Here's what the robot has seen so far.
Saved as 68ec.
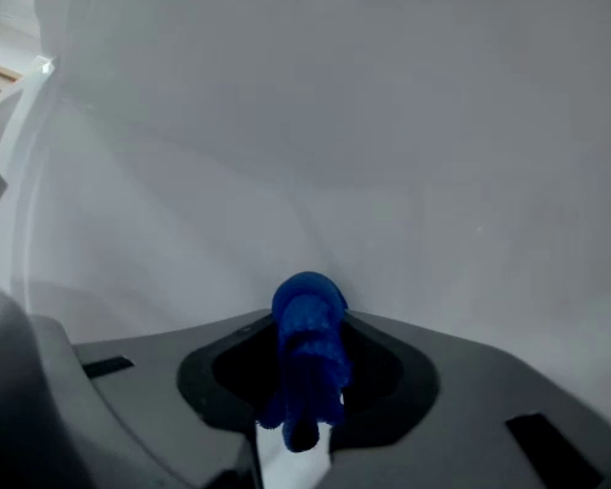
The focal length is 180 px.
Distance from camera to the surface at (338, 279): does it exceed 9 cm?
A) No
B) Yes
B) Yes
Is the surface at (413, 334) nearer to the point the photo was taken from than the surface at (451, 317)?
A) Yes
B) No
A) Yes
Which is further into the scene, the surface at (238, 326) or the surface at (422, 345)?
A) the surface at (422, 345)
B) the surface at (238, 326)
B) the surface at (238, 326)
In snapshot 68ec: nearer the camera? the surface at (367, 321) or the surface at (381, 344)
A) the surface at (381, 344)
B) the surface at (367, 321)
A) the surface at (381, 344)
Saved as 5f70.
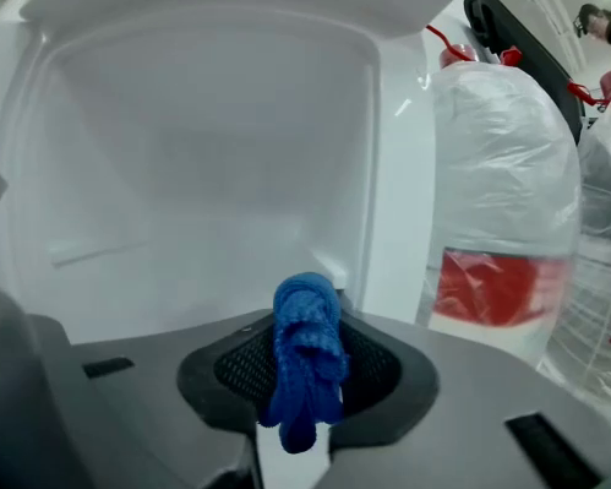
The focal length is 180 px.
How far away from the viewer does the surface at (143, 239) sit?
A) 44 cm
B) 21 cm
B) 21 cm
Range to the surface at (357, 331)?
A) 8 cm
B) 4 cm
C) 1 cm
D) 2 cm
A) 8 cm
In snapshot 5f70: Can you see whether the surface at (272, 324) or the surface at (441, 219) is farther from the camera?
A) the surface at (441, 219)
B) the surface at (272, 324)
A) the surface at (441, 219)
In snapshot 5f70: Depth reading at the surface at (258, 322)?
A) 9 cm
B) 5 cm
A) 9 cm
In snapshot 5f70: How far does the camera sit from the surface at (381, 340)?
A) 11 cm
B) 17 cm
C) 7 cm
C) 7 cm
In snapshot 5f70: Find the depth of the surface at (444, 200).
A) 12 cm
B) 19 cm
A) 12 cm
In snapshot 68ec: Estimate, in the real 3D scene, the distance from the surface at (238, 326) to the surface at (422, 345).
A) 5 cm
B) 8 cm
B) 8 cm
